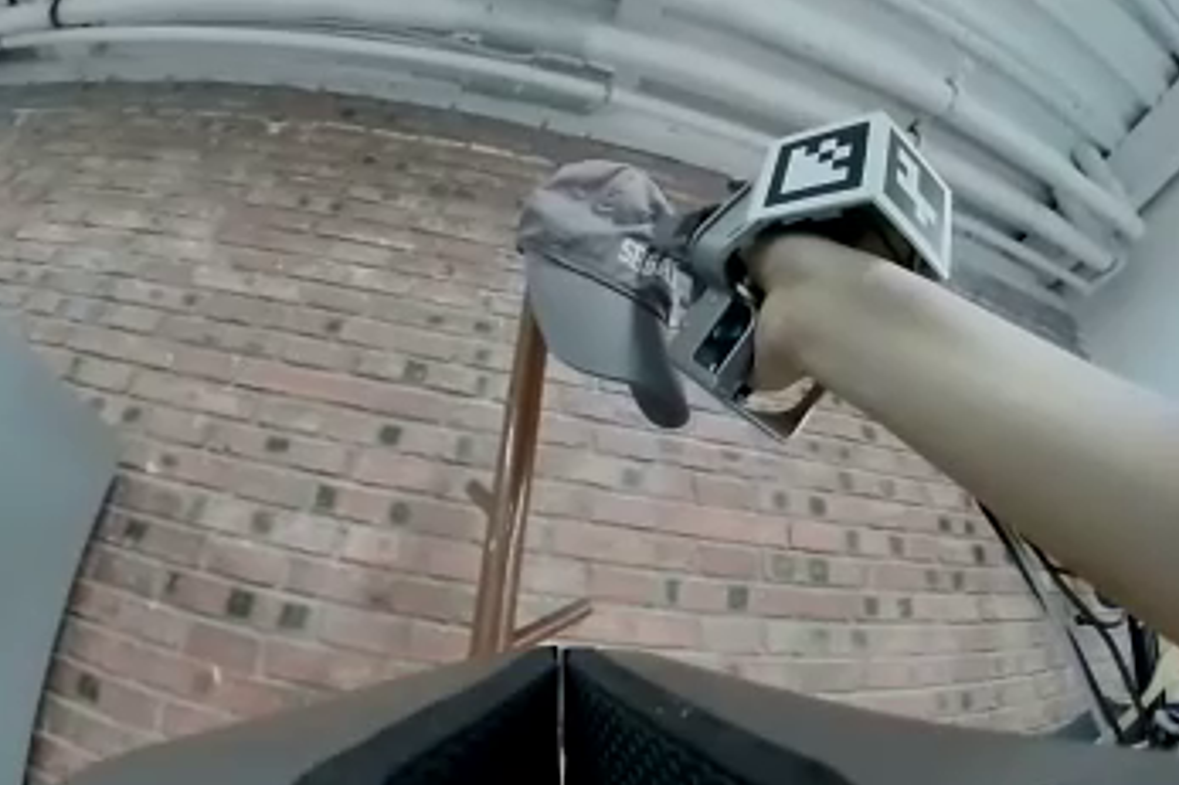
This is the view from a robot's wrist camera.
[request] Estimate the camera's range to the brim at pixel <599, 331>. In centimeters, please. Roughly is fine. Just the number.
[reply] 35
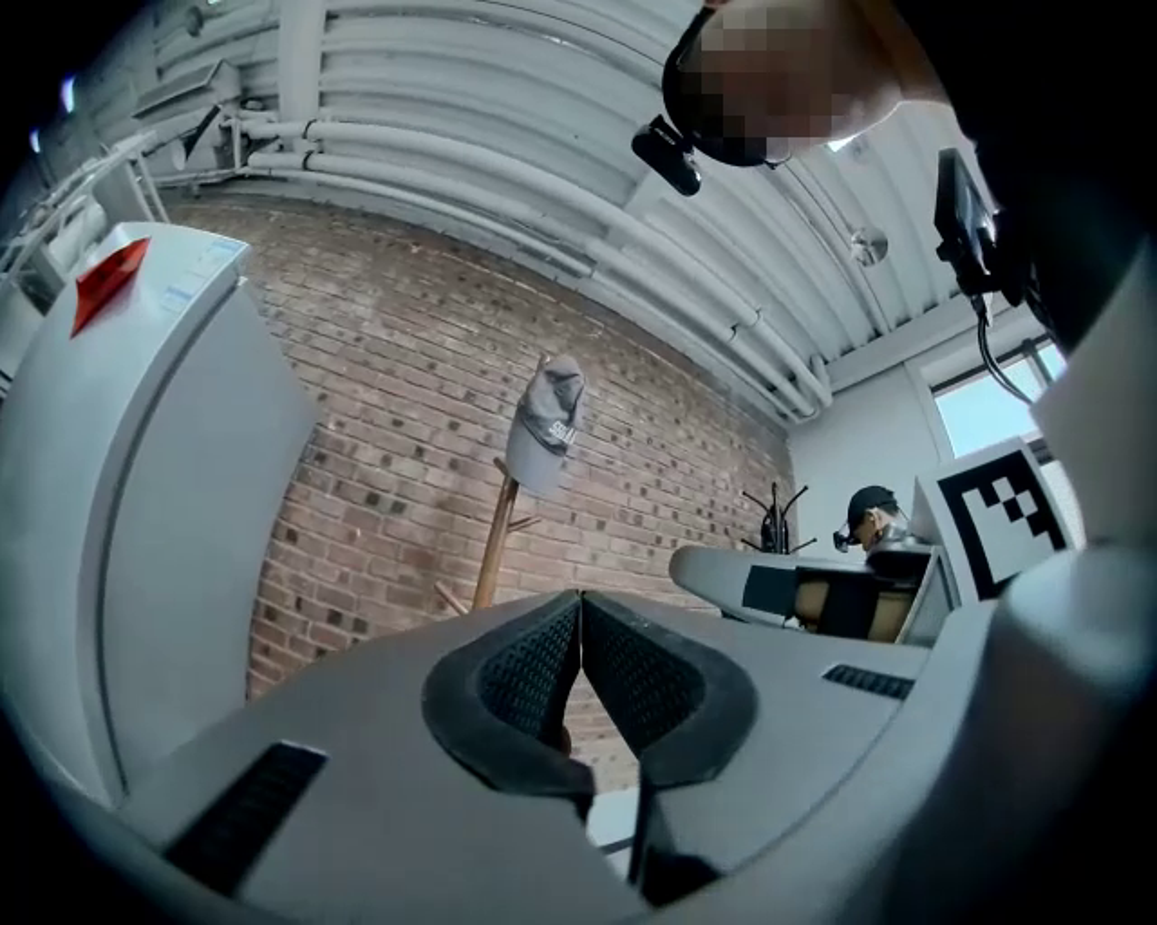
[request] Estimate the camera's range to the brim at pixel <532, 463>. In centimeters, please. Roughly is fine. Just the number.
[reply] 45
